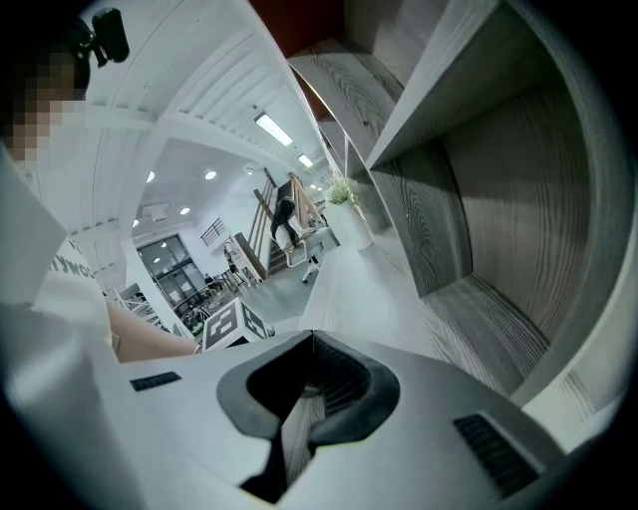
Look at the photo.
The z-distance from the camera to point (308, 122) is 2.44 m.
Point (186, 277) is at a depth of 3.76 m.
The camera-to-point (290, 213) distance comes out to 1.50 m.
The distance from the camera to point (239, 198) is 3.44 m.
